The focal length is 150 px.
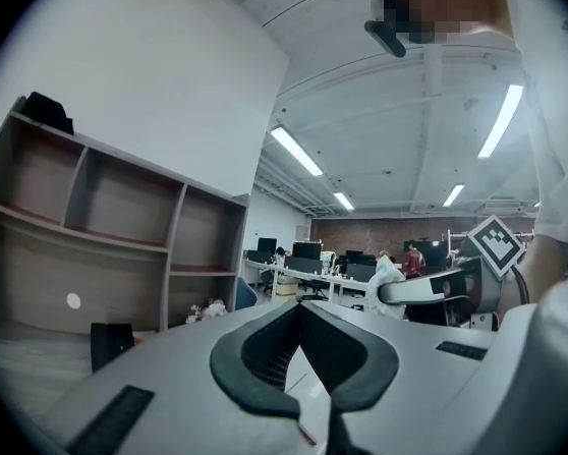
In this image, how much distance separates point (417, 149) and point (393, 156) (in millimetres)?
441

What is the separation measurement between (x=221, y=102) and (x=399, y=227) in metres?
5.191

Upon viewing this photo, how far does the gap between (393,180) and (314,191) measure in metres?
2.103

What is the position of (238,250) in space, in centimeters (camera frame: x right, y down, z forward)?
(-18.4, 9.5, 61.3)

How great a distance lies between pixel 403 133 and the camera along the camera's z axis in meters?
1.620

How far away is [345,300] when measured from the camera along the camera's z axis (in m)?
3.301

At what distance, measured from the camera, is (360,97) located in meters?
1.320

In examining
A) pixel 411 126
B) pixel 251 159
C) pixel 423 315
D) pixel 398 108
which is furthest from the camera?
pixel 411 126

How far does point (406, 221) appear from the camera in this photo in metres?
3.899

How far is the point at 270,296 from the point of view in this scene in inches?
134.47

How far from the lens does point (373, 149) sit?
7.023 ft

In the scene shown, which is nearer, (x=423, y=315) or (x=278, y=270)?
(x=423, y=315)

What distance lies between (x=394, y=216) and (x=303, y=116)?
408.2cm

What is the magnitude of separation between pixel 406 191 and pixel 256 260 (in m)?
4.132

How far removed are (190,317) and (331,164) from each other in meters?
3.149

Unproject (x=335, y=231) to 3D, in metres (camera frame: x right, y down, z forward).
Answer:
(1.784, 0.148, 5.148)

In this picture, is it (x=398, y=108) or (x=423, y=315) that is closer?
(x=423, y=315)

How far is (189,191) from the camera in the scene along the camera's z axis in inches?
20.39

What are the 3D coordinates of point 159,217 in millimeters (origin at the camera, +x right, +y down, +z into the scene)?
(-450, -34, 479)

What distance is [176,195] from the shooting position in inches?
18.59

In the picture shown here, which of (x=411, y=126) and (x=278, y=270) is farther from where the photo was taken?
(x=278, y=270)

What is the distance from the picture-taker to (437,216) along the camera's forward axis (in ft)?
10.897

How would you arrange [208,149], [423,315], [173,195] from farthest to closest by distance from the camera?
[208,149]
[173,195]
[423,315]
